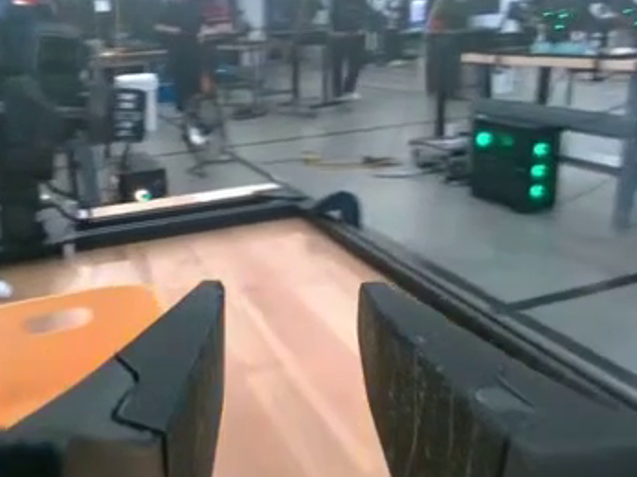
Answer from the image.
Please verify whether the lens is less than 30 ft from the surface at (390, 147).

Yes.

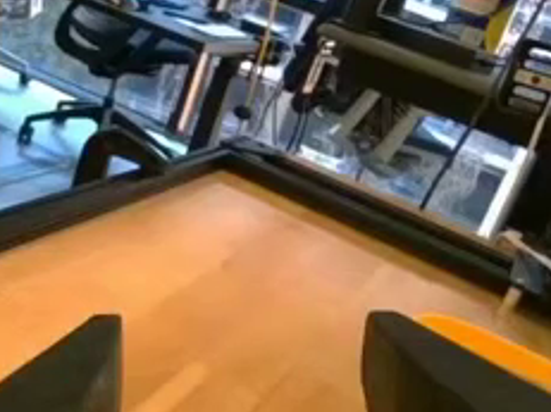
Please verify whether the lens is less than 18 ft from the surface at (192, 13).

Yes.

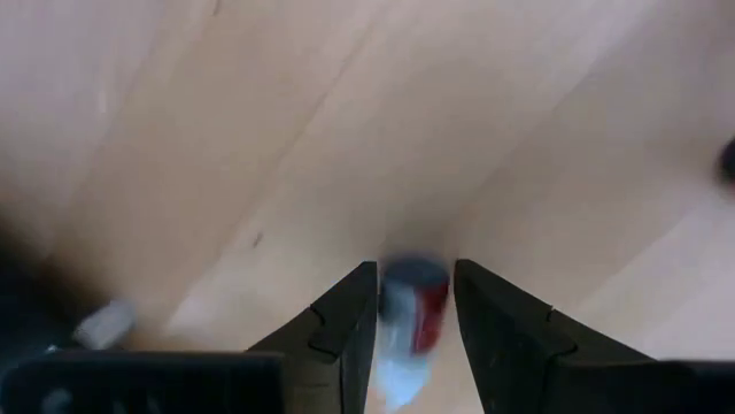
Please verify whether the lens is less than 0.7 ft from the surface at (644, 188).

Yes.

